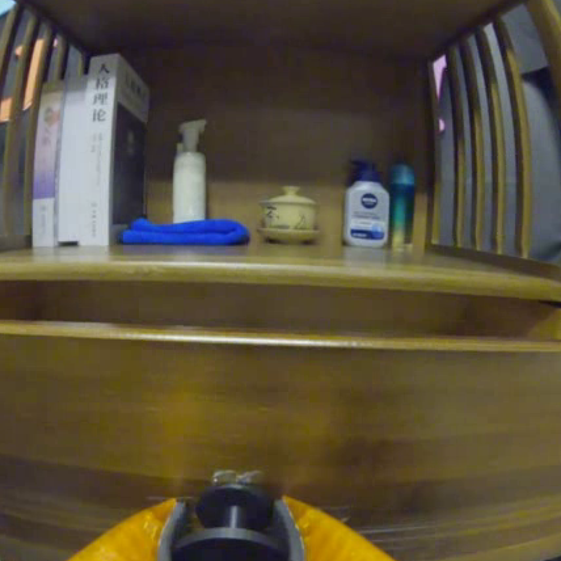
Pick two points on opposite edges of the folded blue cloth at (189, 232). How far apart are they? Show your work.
Real span ≈ 14.7 cm
Edge pixels: (122, 231), (249, 233)
Span in the image = sqrt((249 - 122)^2 + (233 - 231)^2) = 127 px
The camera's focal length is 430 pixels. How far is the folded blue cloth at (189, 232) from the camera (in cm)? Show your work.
Distance = focal length * real span / span in the image = 430 * 14.7 / 127 = 49.8 cm
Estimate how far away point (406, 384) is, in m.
0.14
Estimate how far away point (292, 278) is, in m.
0.26
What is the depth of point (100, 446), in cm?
15.0
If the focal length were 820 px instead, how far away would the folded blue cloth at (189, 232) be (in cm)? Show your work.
Distance = focal length * real span / span in the image = 820 * 14.7 / 127 = 94.9 cm
